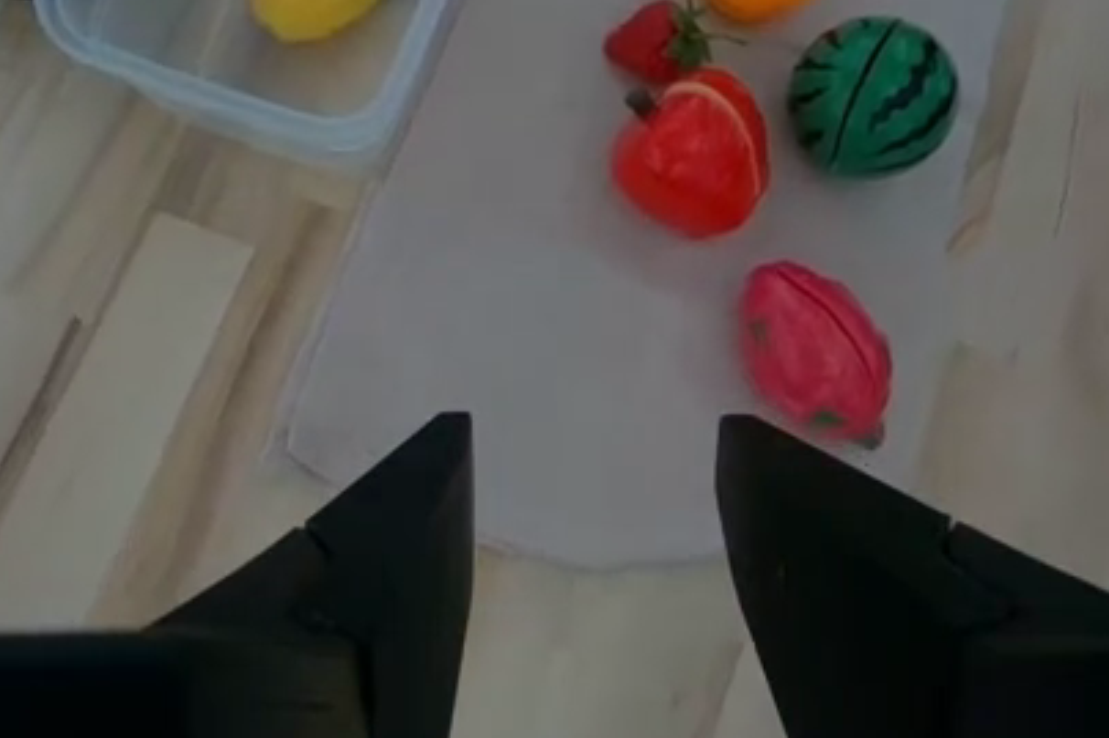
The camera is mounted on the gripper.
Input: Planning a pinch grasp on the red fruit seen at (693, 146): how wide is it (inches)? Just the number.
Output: 2
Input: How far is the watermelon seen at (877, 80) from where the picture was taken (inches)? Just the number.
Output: 13
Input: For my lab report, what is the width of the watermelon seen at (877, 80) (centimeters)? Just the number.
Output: 6
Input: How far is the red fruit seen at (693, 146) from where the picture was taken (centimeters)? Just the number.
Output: 33
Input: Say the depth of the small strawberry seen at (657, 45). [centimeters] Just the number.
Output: 36
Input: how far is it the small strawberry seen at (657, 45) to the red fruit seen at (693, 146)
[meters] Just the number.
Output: 0.06
